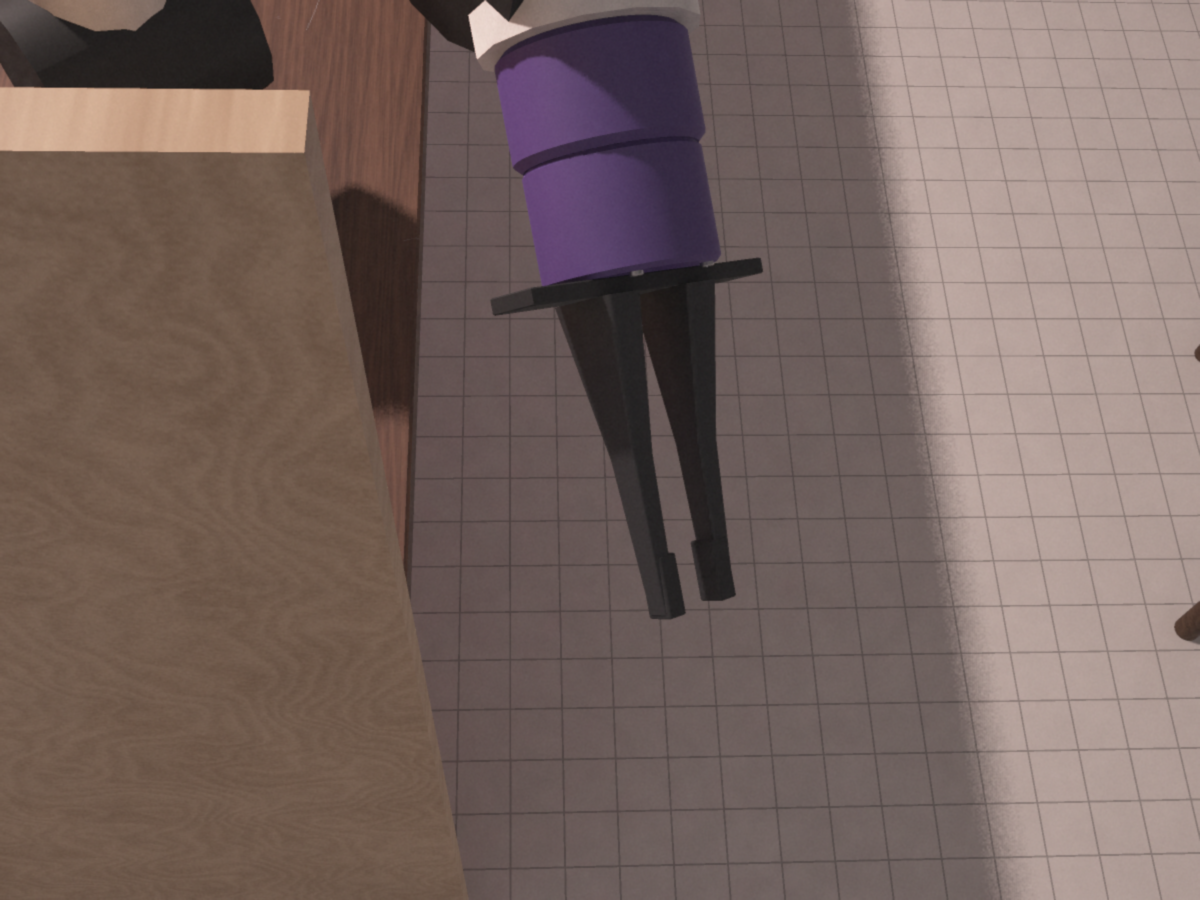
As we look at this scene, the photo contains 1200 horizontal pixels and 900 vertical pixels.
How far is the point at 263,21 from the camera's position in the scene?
92.9 cm

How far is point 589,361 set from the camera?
0.476 m

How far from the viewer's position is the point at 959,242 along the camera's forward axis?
1.793 metres

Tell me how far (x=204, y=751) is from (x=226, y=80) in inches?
14.58

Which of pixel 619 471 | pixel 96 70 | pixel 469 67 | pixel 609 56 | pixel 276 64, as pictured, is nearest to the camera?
pixel 609 56

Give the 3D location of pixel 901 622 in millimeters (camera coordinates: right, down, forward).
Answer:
(337, 193, 1537)

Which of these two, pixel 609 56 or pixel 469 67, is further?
pixel 469 67

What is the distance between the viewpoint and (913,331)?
172.3 cm

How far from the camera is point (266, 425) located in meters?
0.451

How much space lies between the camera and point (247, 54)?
72.1cm

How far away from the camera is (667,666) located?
1.500 m

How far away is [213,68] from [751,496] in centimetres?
99.9

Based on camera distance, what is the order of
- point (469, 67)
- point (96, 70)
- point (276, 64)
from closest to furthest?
point (96, 70) → point (276, 64) → point (469, 67)

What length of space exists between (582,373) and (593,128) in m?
0.084

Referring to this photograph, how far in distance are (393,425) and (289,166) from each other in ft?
1.492

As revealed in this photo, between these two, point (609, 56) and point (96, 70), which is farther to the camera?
point (96, 70)

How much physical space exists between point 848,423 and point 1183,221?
575 mm

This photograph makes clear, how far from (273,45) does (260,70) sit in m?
0.200

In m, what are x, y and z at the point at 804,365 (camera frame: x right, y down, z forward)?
(0.252, -0.104, 1.692)

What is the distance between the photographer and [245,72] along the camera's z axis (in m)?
0.728

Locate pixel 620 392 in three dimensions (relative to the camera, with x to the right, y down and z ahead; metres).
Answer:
(0.007, -0.020, 0.469)

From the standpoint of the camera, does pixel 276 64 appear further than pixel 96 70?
Yes

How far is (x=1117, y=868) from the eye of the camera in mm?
1420
